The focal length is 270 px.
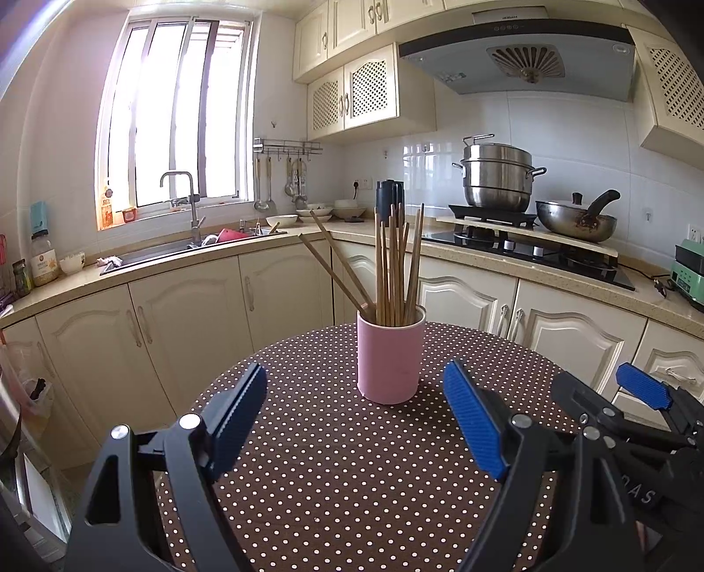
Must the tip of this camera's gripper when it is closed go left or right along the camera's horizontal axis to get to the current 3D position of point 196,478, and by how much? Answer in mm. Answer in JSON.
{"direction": "left", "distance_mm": 39}

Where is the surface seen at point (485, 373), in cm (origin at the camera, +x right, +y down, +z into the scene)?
(20.1, 12.2, 36.8)

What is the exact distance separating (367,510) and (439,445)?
4.32 inches

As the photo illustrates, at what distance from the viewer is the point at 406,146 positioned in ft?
4.681

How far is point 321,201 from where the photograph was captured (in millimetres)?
1778

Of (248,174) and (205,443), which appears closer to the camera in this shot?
(205,443)

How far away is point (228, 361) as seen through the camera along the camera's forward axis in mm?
1005

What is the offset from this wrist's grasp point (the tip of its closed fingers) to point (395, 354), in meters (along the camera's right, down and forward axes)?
(0.047, 0.033, 0.166)

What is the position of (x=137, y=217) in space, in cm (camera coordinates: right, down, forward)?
(-117.0, -41.2, 106.7)

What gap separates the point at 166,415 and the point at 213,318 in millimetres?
486

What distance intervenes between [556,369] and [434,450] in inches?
10.79

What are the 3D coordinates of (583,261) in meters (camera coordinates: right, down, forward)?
(0.757, -0.107, 0.651)

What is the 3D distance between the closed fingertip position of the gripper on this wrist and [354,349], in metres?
0.326

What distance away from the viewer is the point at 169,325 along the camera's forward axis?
0.804m

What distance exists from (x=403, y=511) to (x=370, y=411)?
0.141 meters

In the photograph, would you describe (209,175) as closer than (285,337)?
No

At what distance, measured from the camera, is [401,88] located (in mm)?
1004

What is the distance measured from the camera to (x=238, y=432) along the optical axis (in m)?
0.078

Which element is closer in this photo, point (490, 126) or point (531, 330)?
point (531, 330)

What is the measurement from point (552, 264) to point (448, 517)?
76.1 centimetres

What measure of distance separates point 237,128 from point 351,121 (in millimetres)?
711

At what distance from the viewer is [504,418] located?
72mm

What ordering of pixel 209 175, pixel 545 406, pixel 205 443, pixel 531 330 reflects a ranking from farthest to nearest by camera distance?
1. pixel 209 175
2. pixel 531 330
3. pixel 545 406
4. pixel 205 443

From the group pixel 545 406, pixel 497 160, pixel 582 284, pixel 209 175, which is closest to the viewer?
pixel 545 406

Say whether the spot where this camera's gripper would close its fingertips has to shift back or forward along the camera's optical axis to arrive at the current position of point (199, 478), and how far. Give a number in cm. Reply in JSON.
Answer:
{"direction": "back", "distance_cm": 8.3}

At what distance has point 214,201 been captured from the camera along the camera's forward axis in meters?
1.378

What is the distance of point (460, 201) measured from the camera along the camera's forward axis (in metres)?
1.300
